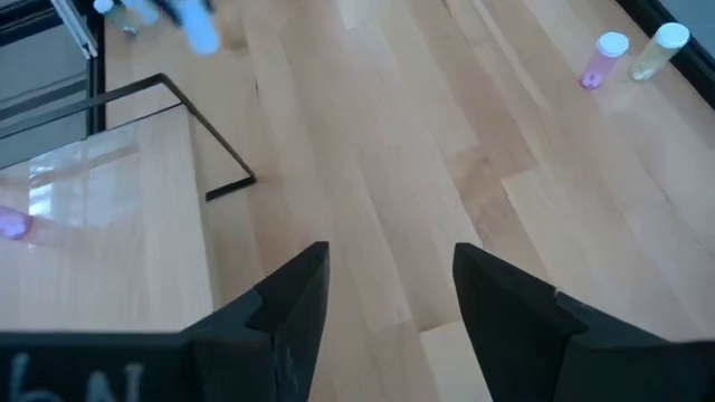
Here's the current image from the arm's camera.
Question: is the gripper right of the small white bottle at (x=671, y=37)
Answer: nope

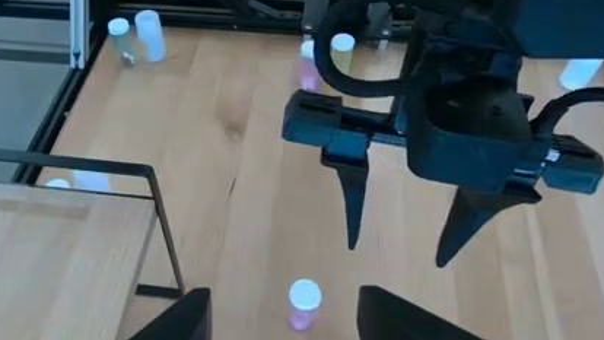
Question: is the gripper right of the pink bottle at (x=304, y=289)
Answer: nope

